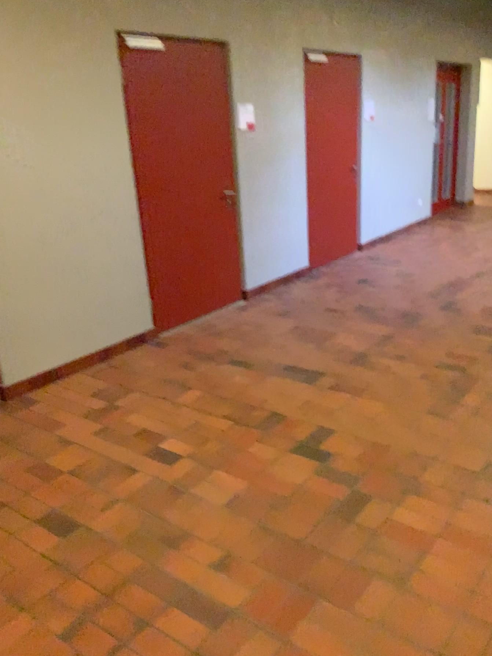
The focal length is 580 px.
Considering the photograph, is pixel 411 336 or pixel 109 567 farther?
pixel 411 336

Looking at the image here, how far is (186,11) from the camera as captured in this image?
432 cm

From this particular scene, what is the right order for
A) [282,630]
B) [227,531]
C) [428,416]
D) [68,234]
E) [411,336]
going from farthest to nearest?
[411,336]
[68,234]
[428,416]
[227,531]
[282,630]

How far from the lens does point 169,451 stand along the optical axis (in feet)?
9.76

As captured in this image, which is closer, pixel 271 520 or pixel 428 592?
pixel 428 592

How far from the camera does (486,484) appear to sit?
256cm

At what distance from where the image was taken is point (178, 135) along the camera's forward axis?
4.54 meters

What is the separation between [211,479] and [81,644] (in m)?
0.98

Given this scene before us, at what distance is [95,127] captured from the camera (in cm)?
389

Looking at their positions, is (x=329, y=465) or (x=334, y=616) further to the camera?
(x=329, y=465)

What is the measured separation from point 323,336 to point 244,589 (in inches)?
99.1

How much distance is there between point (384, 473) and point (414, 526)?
1.23 ft

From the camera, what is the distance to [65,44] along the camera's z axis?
3.61 m

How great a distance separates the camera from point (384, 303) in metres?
4.84

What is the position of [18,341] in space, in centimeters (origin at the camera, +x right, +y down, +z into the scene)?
(-142, 9, 366)

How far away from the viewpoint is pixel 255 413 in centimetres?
332

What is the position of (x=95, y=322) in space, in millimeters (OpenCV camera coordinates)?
(-1064, -37, 4151)

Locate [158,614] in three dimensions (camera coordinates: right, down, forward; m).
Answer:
(-0.29, 0.96, 1.96)

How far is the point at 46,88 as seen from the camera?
140 inches

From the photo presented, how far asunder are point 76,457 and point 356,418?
1.48 metres

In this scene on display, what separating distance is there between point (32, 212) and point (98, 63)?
110 centimetres

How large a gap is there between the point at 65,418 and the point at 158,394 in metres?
0.57

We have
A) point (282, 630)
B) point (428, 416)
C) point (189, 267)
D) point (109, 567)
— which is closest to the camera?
point (282, 630)
